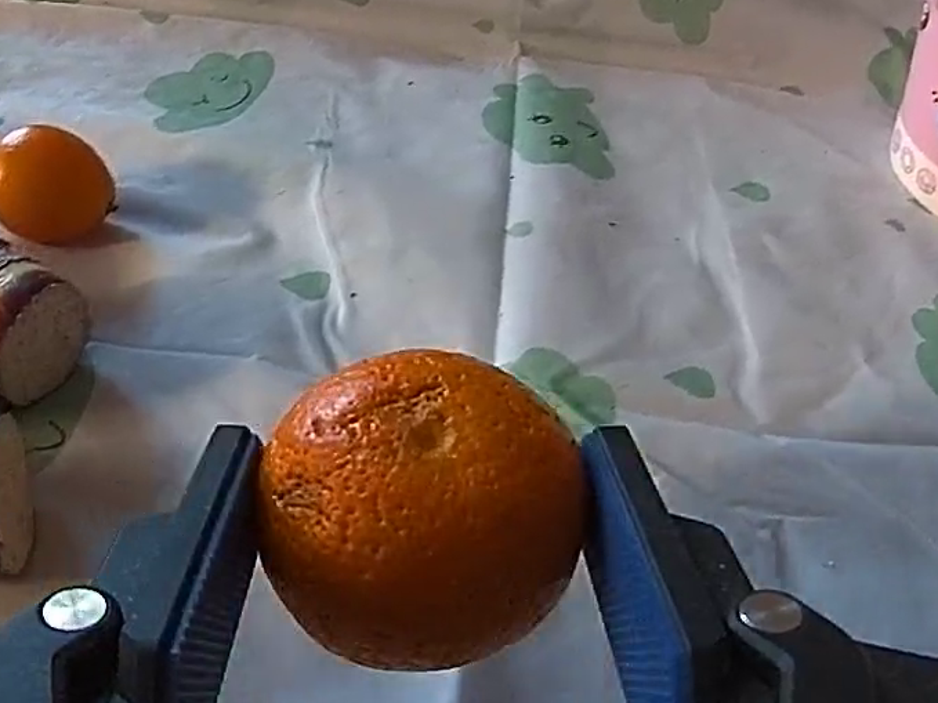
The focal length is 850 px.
The orange located at (423, 499) sits 97 mm from the camera.
The breadth of the orange located at (423, 499) is about 41 mm.
